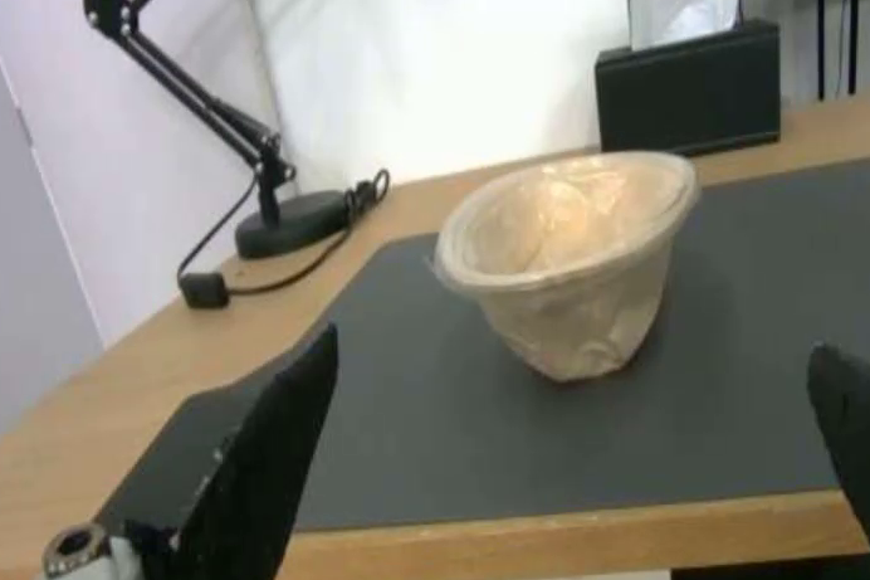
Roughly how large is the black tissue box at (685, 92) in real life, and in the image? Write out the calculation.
True size ≈ 19.6 cm
Opposite edges: (597, 106), (779, 78)
Size in pixels = √((779 - 597)² + (106 - 78)²) = 184 px
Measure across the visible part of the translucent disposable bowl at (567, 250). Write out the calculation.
True size ≈ 13.6 cm
Opposite edges: (456, 210), (664, 285)
Size in pixels = √((664 - 456)² + (285 - 210)²) = 221 px
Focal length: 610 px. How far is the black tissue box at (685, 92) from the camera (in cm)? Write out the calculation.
Depth = focal length × true size / size in pixels = 610 × 19.6 / 184 = 65.0 cm
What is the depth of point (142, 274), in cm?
99.1
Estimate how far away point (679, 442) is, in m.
0.299
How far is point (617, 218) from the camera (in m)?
0.420
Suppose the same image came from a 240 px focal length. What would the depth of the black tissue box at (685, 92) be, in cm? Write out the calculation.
Depth = focal length × true size / size in pixels = 240 × 19.6 / 184 = 25.6 cm
